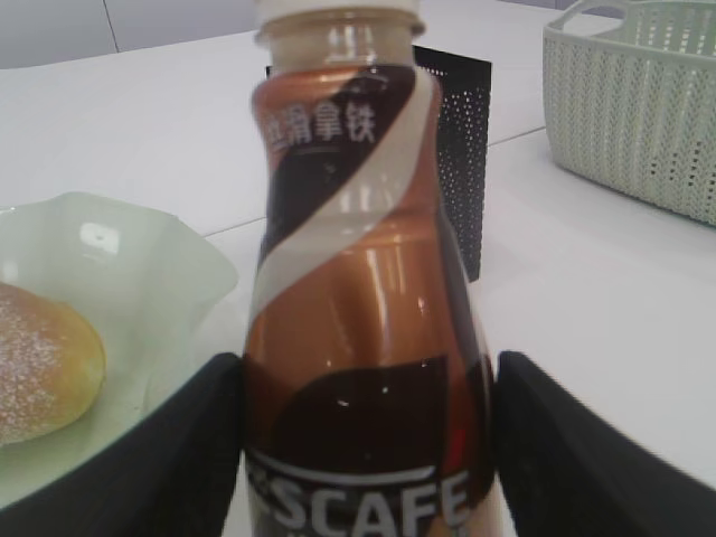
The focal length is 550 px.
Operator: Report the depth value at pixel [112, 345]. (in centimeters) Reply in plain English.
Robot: The estimated depth of pixel [112, 345] from the camera is 25.1 cm.
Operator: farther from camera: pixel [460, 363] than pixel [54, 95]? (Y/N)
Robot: N
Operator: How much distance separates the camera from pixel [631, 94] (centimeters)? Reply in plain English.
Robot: The image puts pixel [631, 94] at a depth of 30.9 cm.
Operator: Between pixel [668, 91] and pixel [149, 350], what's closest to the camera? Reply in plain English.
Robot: In this photo, of pixel [668, 91] and pixel [149, 350], the one closer to the camera is pixel [149, 350].
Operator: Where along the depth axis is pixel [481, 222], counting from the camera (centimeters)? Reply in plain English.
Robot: The camera depth at pixel [481, 222] is 26.8 cm.
